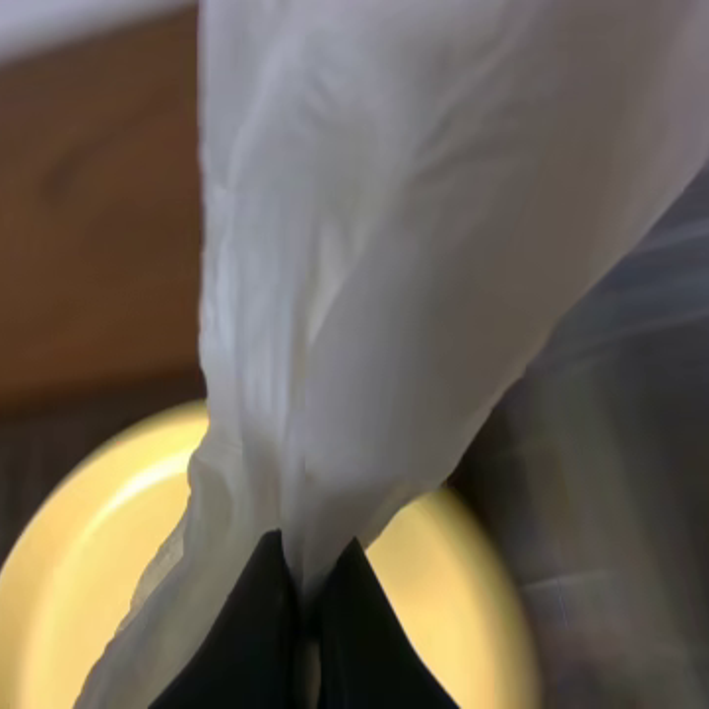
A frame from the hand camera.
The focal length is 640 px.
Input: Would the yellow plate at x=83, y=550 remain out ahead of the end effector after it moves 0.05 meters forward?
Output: yes
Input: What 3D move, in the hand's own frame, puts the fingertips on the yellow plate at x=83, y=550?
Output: left: 0.08 meters, down: 0.10 meters, forward: 0.12 meters
